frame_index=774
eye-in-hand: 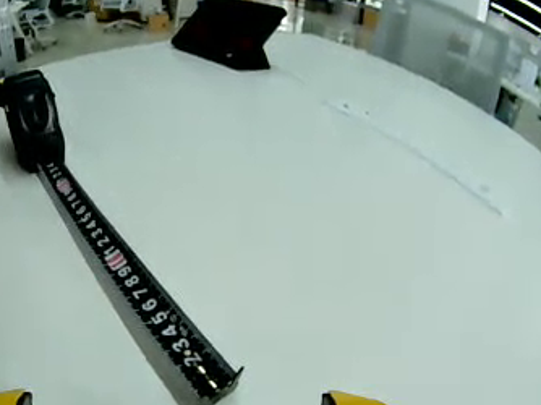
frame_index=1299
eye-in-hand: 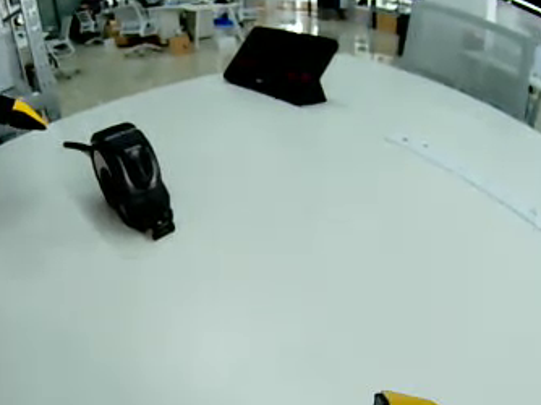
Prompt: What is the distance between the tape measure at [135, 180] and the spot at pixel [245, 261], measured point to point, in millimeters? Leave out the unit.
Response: 115

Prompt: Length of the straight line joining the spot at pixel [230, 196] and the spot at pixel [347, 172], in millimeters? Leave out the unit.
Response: 144

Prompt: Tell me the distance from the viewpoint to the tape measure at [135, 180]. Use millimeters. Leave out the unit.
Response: 273

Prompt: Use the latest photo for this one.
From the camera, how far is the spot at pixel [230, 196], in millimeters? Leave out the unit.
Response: 342

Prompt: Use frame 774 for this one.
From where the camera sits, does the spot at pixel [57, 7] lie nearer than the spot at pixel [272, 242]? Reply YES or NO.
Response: NO

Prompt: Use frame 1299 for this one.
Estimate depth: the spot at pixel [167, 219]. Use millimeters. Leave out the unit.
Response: 292

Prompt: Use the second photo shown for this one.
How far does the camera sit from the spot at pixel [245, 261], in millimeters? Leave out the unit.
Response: 272

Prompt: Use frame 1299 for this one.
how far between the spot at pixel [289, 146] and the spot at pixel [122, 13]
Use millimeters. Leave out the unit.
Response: 5237

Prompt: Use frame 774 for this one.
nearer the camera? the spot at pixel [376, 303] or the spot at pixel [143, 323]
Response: spot at pixel [143, 323]

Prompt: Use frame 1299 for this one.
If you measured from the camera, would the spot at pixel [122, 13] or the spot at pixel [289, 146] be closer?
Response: spot at pixel [289, 146]

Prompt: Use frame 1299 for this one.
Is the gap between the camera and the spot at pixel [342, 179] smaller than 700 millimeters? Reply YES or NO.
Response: YES

